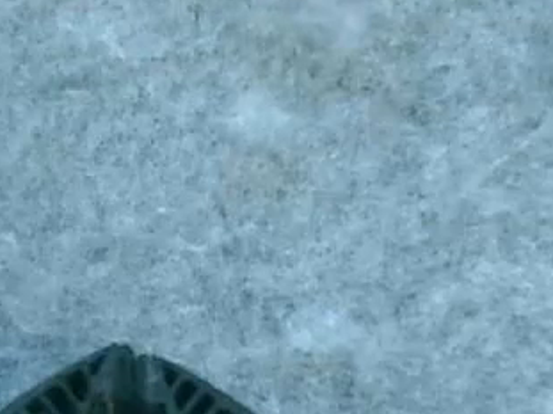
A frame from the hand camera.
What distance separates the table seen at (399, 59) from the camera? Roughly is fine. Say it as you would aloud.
sixteen centimetres

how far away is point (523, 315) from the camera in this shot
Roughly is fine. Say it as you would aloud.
fifteen centimetres

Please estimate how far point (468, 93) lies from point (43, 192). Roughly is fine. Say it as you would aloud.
eight centimetres

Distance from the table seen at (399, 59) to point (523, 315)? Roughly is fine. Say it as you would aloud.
five centimetres

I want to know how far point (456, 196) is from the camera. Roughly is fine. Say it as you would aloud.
fifteen centimetres

